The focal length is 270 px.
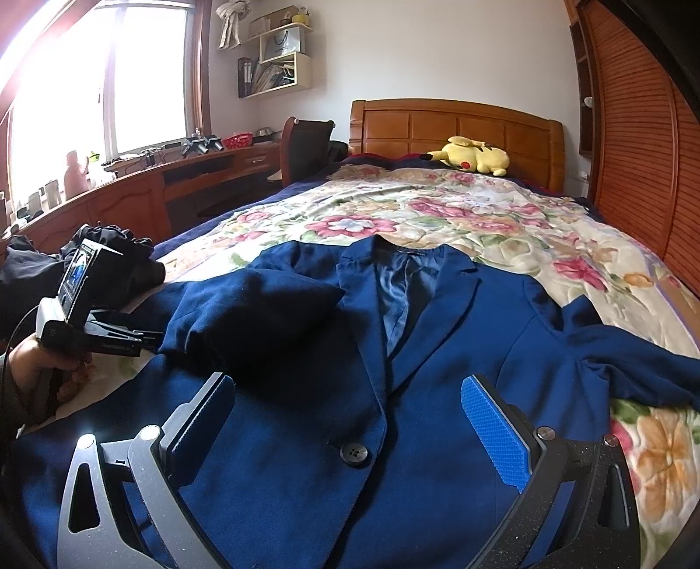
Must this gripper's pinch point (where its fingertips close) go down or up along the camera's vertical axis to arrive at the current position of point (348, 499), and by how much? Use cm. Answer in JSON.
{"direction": "down", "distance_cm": 8.1}

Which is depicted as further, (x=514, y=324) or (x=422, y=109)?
(x=422, y=109)

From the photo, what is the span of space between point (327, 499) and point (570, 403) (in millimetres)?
207

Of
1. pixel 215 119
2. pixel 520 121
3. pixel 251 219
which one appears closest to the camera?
pixel 251 219

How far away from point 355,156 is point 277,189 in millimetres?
502

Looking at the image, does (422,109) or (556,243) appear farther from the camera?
(422,109)

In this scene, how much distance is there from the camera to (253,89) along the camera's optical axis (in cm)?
148.3

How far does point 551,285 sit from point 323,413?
1.315 ft

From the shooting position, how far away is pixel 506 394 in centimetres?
19.1

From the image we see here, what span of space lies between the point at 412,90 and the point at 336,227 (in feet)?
4.81

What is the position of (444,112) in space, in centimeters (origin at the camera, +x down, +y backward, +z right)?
(-112.5, -129.0, 57.4)

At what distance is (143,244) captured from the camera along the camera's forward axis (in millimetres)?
363

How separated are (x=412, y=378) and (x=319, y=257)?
247mm

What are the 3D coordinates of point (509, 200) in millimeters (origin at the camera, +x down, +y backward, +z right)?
(-416, -960, 680)

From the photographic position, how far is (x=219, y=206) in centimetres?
129.8

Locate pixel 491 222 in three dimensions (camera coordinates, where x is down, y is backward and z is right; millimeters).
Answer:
(-206, -647, 387)

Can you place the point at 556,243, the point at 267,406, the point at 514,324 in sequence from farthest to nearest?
the point at 556,243 > the point at 514,324 > the point at 267,406

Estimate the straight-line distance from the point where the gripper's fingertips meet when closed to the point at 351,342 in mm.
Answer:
129

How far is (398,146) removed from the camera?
147.5 cm

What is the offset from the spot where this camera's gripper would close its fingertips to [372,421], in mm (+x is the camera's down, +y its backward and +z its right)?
(52, -52, 15)

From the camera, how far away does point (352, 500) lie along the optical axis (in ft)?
0.41

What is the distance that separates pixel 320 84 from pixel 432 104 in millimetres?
825

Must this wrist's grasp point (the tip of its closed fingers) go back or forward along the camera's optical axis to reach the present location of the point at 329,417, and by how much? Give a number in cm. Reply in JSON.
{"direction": "forward", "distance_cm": 5.3}

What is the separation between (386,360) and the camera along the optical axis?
0.790 feet

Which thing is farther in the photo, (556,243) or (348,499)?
(556,243)

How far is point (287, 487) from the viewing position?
131 mm

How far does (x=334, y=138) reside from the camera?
1676 mm
